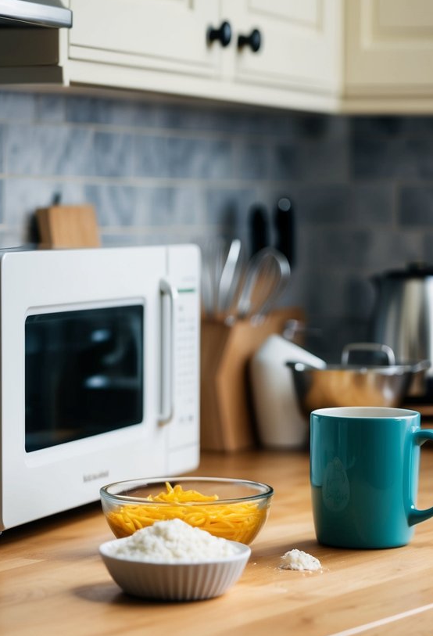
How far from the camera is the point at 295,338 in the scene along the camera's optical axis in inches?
96.3

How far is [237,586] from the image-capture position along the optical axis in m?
1.24

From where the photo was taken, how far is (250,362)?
214 centimetres

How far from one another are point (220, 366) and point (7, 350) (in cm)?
80

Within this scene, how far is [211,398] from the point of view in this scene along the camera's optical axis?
2.09 meters

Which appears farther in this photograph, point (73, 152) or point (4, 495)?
point (73, 152)

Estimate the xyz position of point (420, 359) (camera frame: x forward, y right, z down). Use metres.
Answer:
(2.23, 0.37, 0.07)

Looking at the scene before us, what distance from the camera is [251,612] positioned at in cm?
114

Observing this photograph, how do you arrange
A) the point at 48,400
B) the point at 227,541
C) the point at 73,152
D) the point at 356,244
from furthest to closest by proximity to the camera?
the point at 356,244
the point at 73,152
the point at 48,400
the point at 227,541

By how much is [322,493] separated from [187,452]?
1.33ft

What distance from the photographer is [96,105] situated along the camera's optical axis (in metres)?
2.06

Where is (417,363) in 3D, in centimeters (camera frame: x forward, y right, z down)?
(219, 35, 8)

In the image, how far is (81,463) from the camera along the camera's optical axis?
1.51 metres

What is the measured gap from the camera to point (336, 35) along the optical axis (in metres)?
2.12

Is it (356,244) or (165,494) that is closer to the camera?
(165,494)

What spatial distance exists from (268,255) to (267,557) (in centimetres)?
97

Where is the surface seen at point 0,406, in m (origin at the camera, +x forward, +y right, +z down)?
(1.33, -0.23, 0.09)

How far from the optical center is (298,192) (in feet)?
8.54

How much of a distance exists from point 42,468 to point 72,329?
18cm

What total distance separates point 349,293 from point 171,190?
0.51 metres

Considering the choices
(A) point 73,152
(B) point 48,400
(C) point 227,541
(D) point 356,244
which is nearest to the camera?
(C) point 227,541

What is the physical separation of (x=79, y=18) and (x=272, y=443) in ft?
2.94

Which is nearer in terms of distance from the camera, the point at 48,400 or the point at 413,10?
the point at 48,400
